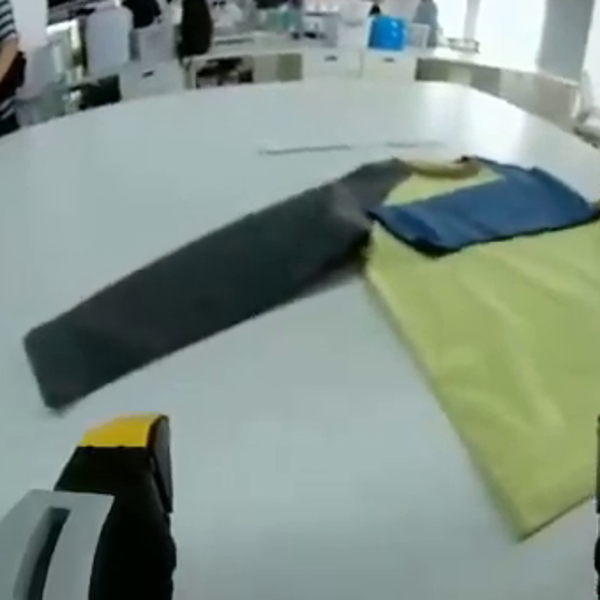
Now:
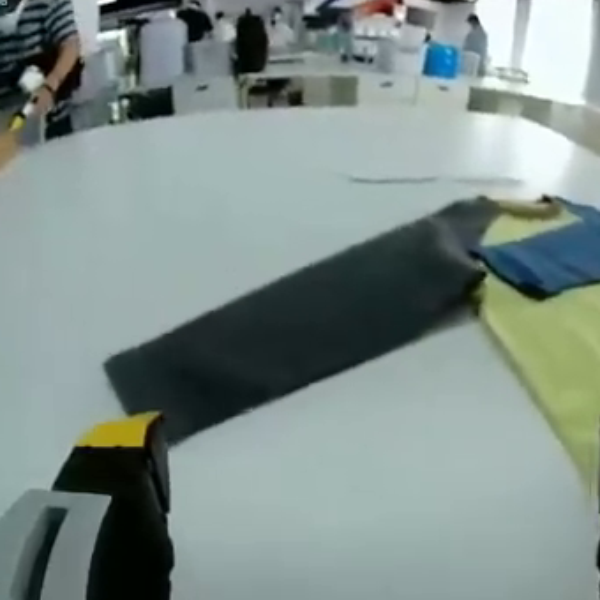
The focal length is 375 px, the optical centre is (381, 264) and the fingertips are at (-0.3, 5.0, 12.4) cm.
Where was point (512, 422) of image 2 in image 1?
[388, 381]
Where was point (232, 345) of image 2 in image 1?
[126, 314]
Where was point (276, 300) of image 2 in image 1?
[171, 269]
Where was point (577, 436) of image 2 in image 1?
[460, 395]
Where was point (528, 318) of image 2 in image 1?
[419, 276]
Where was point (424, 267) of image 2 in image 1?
[313, 228]
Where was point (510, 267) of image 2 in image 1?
[408, 225]
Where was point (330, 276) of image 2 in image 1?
[224, 243]
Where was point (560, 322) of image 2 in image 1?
[456, 278]
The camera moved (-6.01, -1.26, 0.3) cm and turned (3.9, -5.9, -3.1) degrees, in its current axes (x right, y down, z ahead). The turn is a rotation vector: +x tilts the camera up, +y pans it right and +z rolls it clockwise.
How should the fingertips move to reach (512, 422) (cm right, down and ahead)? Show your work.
Same point in image 1: (388, 381)
Lens distortion: too large to triangulate
Depth by eye ≈ 21.4 cm
Right of the camera ≈ 8.4 cm
Down from the camera ≈ 10.1 cm
Offset = (right, down, depth) − fingertips = (8.4, 10.1, 21.4) − (-0.3, 5.0, 12.4) = (8.7, 5.1, 9.0) cm
Would closing now pinch that exact spot? no
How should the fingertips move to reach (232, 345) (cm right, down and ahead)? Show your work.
Same point in image 1: (126, 314)
Lens distortion: too large to triangulate
Depth by eye ≈ 23.3 cm
Right of the camera ≈ -10.0 cm
Down from the camera ≈ 5.4 cm
Offset = (right, down, depth) − fingertips = (-10.0, 5.4, 23.3) − (-0.3, 5.0, 12.4) = (-9.7, 0.4, 10.9) cm
Would closing now pinch that exact spot? no
